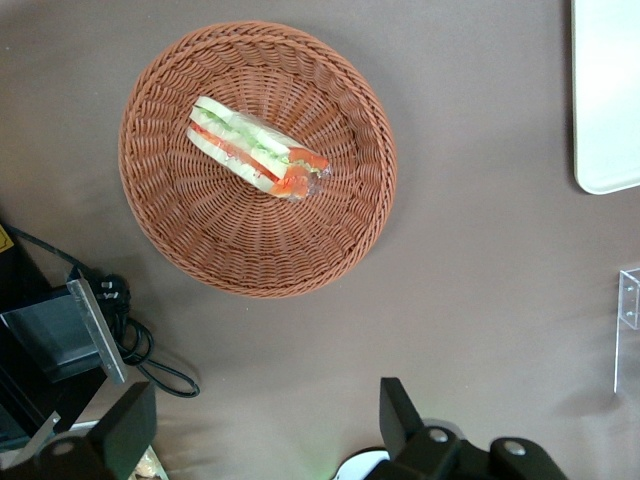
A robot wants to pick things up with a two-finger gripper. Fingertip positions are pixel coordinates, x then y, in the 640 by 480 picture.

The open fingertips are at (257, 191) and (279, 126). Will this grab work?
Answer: Yes

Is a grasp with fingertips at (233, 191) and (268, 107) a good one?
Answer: Yes

